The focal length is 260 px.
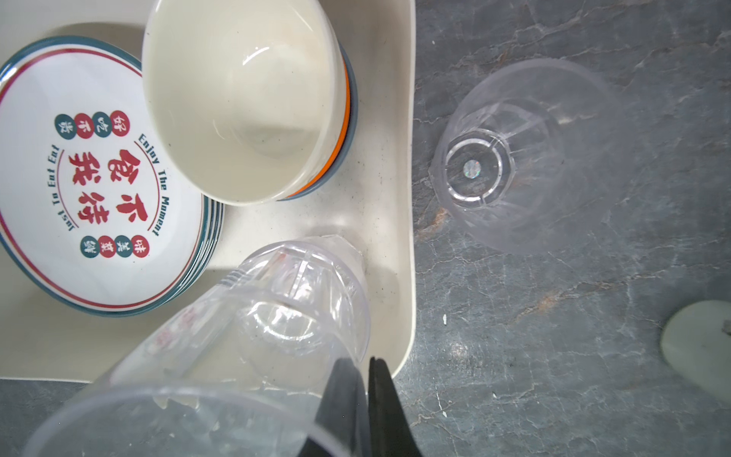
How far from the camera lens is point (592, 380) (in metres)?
0.22

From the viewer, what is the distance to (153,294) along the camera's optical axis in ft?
0.69

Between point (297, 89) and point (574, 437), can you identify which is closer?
point (297, 89)

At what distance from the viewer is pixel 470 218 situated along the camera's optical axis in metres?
0.21

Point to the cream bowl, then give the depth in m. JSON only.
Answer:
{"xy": [244, 103], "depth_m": 0.175}

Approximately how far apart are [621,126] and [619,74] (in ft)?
0.12

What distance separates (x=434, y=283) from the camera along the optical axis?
0.737ft

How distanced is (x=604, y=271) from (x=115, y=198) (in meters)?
0.41

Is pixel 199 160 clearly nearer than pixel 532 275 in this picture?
Yes

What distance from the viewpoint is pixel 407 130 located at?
13.5cm

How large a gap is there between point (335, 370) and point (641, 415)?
307 mm

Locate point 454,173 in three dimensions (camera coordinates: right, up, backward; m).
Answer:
(0.079, 0.041, -0.209)

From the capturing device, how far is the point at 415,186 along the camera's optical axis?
214mm

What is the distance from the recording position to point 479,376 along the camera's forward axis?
0.762 ft

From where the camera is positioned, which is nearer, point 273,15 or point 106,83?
point 273,15

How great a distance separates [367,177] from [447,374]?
18.4 centimetres

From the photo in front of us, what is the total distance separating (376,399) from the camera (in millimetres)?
71

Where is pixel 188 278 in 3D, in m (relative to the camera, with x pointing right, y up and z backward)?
(-0.134, -0.038, -0.202)
